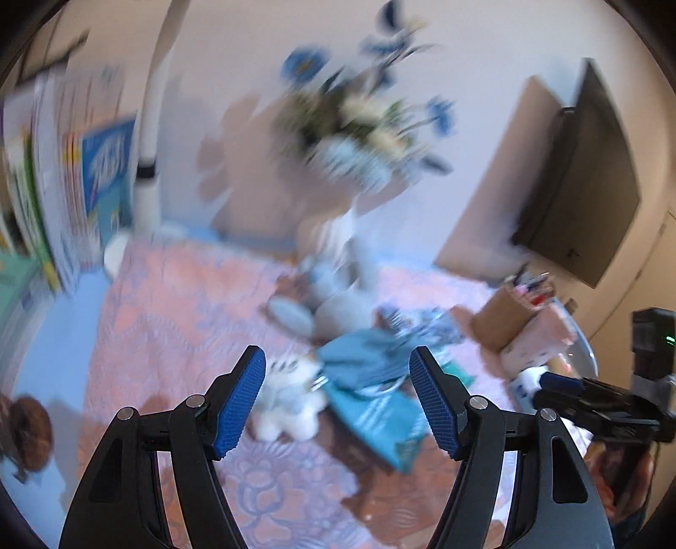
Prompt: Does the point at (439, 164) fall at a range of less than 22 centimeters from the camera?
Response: No.

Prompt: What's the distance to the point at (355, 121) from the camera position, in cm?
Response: 28.6 centimeters or so.

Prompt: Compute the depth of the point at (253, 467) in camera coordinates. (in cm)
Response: 17.4 centimeters.

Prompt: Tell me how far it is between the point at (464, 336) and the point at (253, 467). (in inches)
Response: Somewhere around 15.2 inches.

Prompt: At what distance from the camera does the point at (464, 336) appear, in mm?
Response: I'd say 410 millimeters.

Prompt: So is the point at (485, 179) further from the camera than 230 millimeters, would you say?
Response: Yes.

